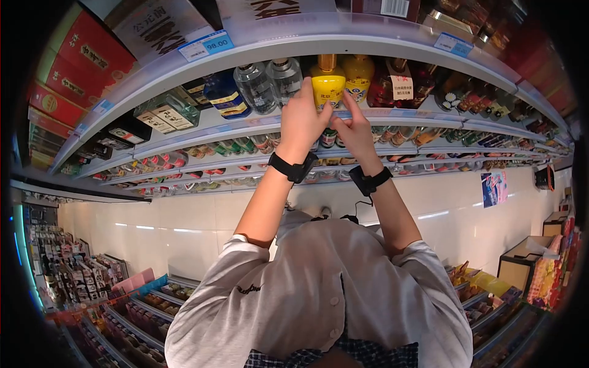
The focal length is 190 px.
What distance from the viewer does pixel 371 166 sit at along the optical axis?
34.7 cm

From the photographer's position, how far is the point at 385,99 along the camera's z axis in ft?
1.300

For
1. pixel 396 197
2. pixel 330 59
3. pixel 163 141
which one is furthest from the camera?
pixel 163 141

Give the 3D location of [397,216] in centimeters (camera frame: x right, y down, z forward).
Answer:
(19.5, 6.7, 33.5)

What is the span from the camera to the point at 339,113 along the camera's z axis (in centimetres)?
43.6

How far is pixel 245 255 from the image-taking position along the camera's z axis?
12.19 inches

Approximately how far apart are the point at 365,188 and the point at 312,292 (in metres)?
0.254

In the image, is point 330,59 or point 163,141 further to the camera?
point 163,141

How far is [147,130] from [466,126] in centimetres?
112.3

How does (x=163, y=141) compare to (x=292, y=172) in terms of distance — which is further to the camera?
(x=163, y=141)

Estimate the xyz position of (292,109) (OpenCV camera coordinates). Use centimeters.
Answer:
(-1.2, -13.2, 32.0)

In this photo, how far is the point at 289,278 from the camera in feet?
0.736

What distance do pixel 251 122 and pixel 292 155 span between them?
7.79 inches

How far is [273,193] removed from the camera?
345 millimetres

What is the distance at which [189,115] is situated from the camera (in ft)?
1.574

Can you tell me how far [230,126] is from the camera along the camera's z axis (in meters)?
0.461

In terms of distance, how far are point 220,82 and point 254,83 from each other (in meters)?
0.078

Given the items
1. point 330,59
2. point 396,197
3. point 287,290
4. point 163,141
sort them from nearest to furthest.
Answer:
1. point 287,290
2. point 330,59
3. point 396,197
4. point 163,141

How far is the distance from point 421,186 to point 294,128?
1.548 metres

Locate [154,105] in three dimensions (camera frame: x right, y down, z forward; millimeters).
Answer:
(-378, -205, 353)

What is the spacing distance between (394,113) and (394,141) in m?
0.366

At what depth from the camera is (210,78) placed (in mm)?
329
